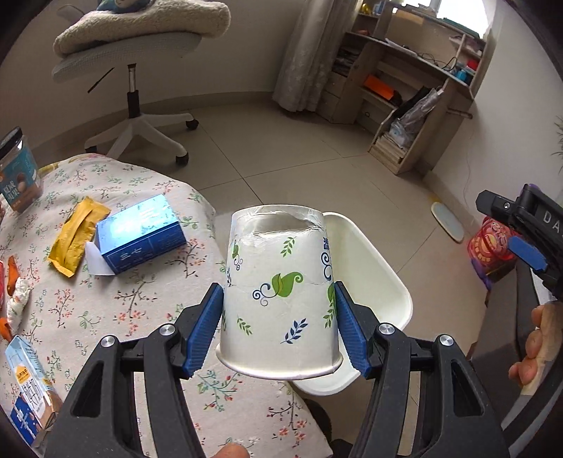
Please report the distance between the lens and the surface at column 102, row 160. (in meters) 0.341 meters
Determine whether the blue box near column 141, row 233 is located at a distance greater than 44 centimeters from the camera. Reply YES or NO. NO
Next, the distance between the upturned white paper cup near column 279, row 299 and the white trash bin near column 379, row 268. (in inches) 11.2 inches
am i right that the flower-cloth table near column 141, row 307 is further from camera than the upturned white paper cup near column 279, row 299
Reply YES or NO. YES
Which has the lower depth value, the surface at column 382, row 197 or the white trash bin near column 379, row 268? the white trash bin near column 379, row 268
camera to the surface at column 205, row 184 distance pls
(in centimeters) 71.9 centimeters
